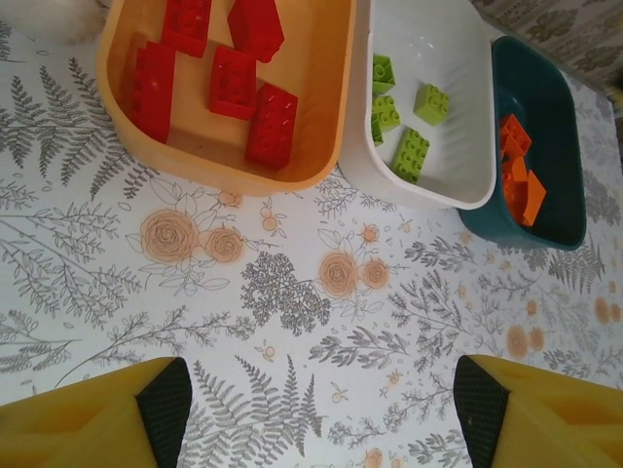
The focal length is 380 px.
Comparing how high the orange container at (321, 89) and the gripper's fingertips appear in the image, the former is higher.
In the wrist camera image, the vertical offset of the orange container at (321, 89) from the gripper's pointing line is 4cm up.
